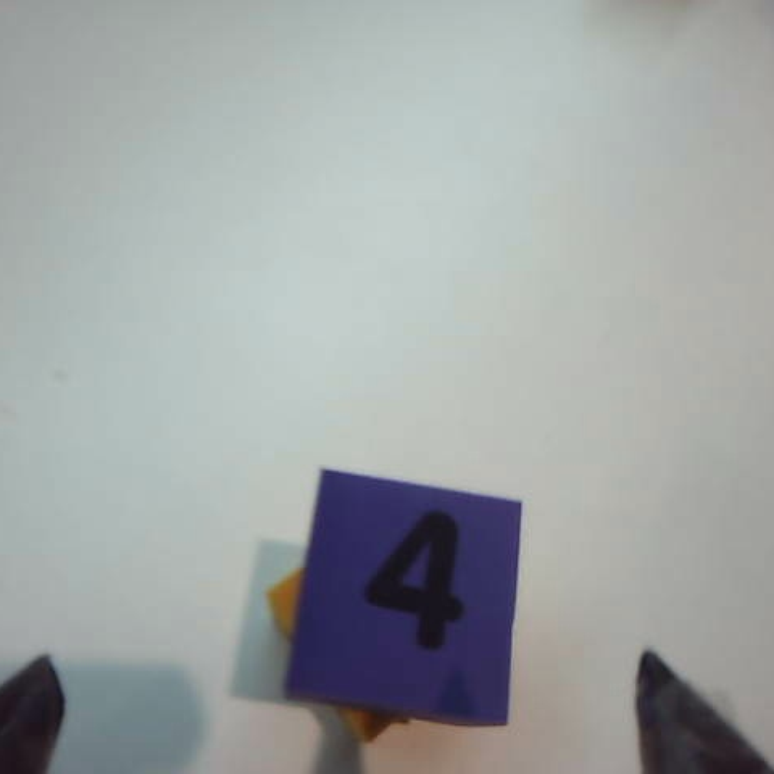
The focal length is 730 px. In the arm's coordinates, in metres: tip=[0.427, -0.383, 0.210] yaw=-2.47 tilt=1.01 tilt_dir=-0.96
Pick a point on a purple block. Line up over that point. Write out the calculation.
Purple block: pixel (408, 597)
Going straight down, the gripper lands at: (333, 749)
Gap right in the picture ≈ 0.014 m
Gap up in the picture ≈ 0.027 m
Picture right, in the arm's axes = (cos(yaw), sin(yaw)) = (cos(-2.47), sin(-2.47)) = (-0.783, -0.622)
Picture up, in the arm's axes = (-sin(yaw), cos(yaw)) = (0.622, -0.783)
Move = gap right * picture right + gap up * picture up = 0.014 * (-0.783, -0.622) + 0.027 * (0.622, -0.783) = (0.006, -0.030) m
Goal = tip + move = (0.427, -0.383) + (0.006, -0.030) = (0.433, -0.413) m
Length of the move = sqrt(0.006^2 + (-0.030)^2) = 0.031 m
Lined up already (within 0.02 m)? 0.031 >= 0.02, so no
